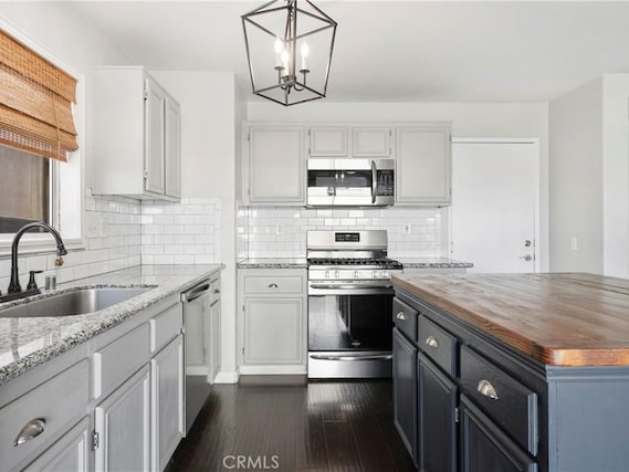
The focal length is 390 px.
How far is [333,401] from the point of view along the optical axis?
2895mm

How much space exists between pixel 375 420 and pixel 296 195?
6.64 ft

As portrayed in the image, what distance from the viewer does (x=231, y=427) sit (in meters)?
2.50

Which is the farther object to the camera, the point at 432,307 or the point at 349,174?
the point at 349,174

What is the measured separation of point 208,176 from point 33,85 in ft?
4.89

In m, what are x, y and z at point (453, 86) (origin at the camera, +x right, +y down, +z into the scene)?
(1.32, -1.42, 3.68)

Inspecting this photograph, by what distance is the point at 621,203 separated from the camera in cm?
342

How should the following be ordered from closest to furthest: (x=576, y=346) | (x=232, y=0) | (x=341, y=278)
(x=576, y=346), (x=232, y=0), (x=341, y=278)

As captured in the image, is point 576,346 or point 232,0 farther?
point 232,0

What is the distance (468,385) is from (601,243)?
2962 millimetres

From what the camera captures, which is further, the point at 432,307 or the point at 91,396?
the point at 432,307

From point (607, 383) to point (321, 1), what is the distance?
231cm

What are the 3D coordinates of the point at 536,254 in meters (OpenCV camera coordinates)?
(2.37, 0.20, 4.16)

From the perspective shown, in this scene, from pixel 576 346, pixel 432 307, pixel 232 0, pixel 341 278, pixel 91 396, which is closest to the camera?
pixel 576 346

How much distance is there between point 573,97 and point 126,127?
4030 millimetres

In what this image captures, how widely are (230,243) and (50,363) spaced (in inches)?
92.1

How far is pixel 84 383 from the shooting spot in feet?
3.76

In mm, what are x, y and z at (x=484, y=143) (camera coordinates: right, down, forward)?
(1811, -990, 4131)

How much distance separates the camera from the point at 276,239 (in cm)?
400

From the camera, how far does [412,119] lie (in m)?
4.05

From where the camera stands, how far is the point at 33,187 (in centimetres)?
212

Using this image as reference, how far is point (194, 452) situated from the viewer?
2.20m

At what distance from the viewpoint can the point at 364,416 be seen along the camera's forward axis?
2.66 m
